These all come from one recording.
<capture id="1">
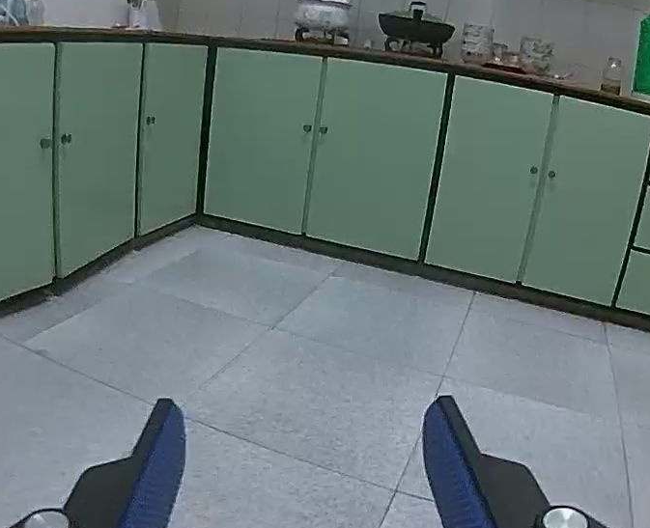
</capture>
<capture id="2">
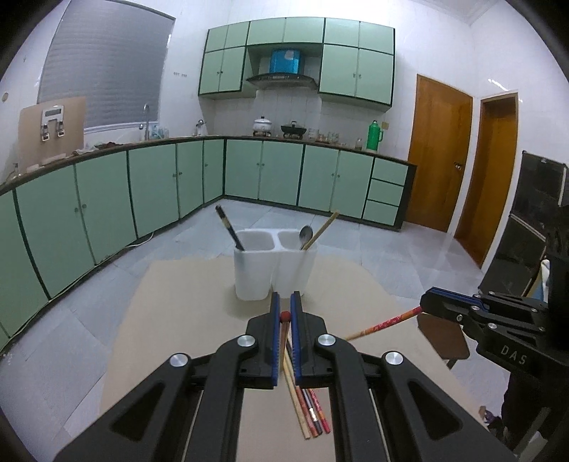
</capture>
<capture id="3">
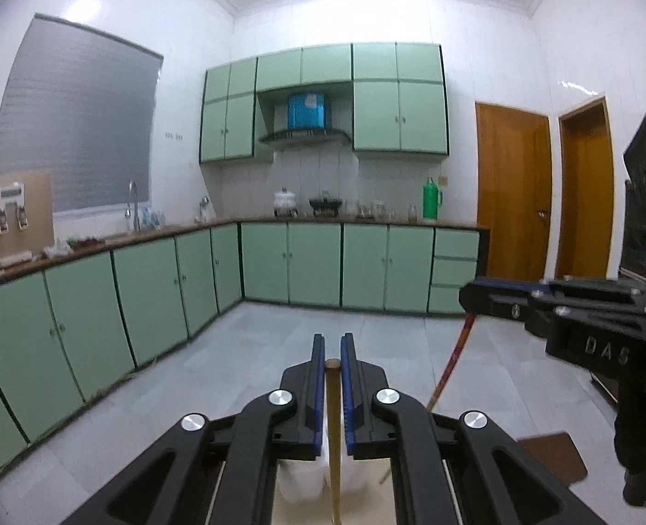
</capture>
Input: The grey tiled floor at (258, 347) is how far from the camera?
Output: The estimated depth of the grey tiled floor at (258, 347) from the camera is 1.77 metres.
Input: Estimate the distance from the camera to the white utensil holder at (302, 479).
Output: The camera sees the white utensil holder at (302, 479) at a depth of 0.29 metres.
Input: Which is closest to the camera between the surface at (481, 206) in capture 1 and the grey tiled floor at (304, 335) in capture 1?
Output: For the surface at (481, 206) in capture 1 versus the grey tiled floor at (304, 335) in capture 1, closer to the camera is the grey tiled floor at (304, 335) in capture 1.
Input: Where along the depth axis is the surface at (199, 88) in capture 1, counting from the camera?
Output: Along the camera's viewing axis, the surface at (199, 88) in capture 1 is 2.18 metres out.
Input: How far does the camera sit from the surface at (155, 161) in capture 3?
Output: The z-distance from the camera to the surface at (155, 161) in capture 3 is 1.98 metres.
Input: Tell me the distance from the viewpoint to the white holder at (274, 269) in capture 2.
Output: Along the camera's viewing axis, the white holder at (274, 269) in capture 2 is 0.39 metres out.
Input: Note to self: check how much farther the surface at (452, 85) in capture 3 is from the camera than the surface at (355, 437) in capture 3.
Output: Measured from the camera, the surface at (452, 85) in capture 3 sits behind the surface at (355, 437) in capture 3 by 2.09 metres.
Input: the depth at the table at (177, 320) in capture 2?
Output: Seen from the camera, the table at (177, 320) in capture 2 lies at a depth of 0.34 metres.
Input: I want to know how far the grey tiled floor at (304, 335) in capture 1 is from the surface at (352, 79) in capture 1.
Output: Measured point to point, the grey tiled floor at (304, 335) in capture 1 and the surface at (352, 79) in capture 1 are 0.95 metres apart.
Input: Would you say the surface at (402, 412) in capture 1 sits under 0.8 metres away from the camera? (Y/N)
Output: N
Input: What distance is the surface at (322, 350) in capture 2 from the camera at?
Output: The camera sees the surface at (322, 350) in capture 2 at a depth of 0.07 metres.
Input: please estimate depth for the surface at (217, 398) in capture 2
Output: The camera sees the surface at (217, 398) in capture 2 at a depth of 0.05 metres.
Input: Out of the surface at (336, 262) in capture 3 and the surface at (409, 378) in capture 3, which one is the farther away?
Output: Ranking the surface at (336, 262) in capture 3 and the surface at (409, 378) in capture 3 by depth, the farther comes out as the surface at (336, 262) in capture 3.
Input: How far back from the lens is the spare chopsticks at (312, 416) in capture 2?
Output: The distance between the lens and the spare chopsticks at (312, 416) in capture 2 is 0.22 metres.
